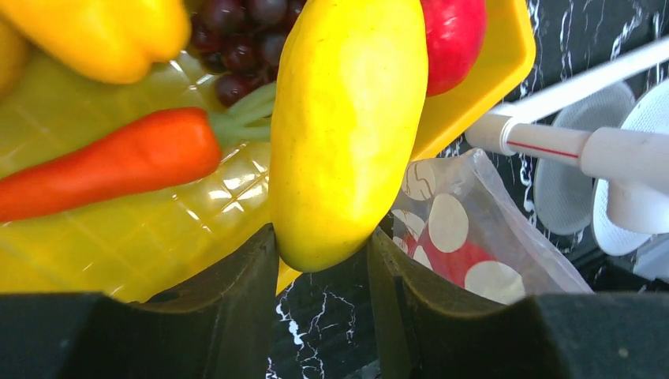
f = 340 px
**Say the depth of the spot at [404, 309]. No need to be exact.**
roughly 8 cm

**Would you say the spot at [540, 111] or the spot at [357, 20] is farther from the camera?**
the spot at [540, 111]

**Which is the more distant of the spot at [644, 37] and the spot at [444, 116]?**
the spot at [644, 37]

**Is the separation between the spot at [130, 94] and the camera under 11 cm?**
no

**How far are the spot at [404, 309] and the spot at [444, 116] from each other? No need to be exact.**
roughly 20 cm

